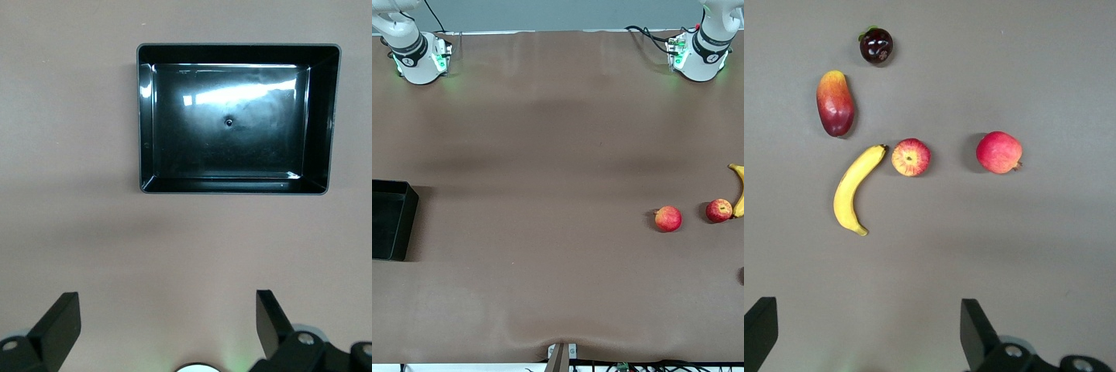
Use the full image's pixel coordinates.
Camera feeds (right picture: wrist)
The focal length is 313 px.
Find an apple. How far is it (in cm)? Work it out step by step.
Location: (910, 157)
Opposite edges: (897, 144), (924, 171)
Apparent size = √((924 − 897)² + (171 − 144)²) = 38 px
True size ≈ 6.9 cm
Distance = focal length × true size ÷ apparent size = 313 × 6.9 ÷ 38 = 56.8 cm
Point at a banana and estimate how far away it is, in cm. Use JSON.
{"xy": [854, 188], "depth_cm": 62.3}
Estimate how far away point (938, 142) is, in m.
0.62
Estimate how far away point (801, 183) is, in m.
0.66
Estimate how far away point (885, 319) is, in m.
0.70
